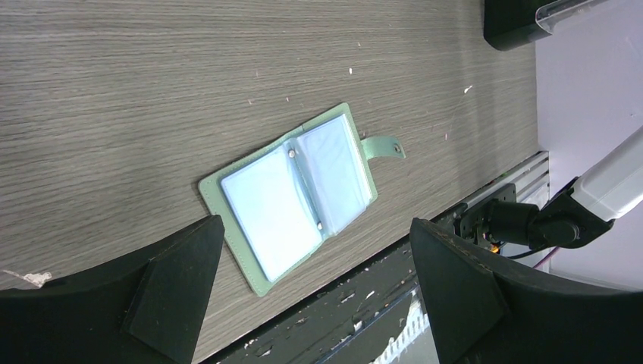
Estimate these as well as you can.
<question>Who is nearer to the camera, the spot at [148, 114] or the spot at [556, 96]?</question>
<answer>spot at [148, 114]</answer>
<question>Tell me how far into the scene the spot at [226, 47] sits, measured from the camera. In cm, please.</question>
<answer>23.3</answer>
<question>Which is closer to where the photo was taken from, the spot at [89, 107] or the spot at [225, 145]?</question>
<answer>spot at [89, 107]</answer>
